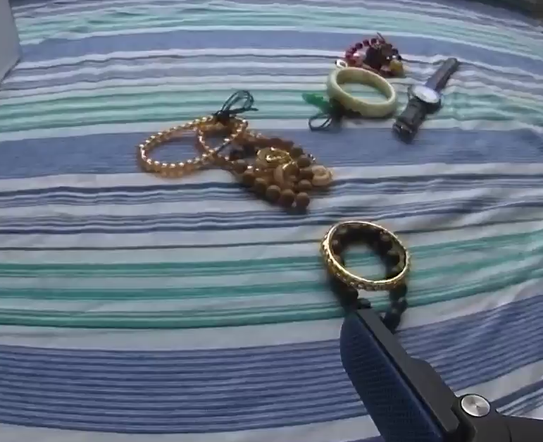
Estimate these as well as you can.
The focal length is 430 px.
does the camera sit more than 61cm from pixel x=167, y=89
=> no
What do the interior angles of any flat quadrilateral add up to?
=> They add up to 360 degrees.
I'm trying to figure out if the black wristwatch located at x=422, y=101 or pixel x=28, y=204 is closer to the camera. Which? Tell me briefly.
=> Pixel x=28, y=204 is closest.
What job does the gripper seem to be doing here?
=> Sorting or picking up jewelry
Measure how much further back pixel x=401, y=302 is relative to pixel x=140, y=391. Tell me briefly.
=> About 6cm.
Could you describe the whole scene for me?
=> A cloth with blue, green and white stripes is spread out, with several groups of jewelry on it. There are gold-colored and brown beaded pieces, a pale bangle, a red beaded piece and a dark-strapped watch. A dark gripper reaches in from the lower right, near a gold-colored bangle and some dark beads.
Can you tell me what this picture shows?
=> It shows bracelets, bangles, beads and a watch laid out on a striped cloth, with part of a dark gripper in the foreground.
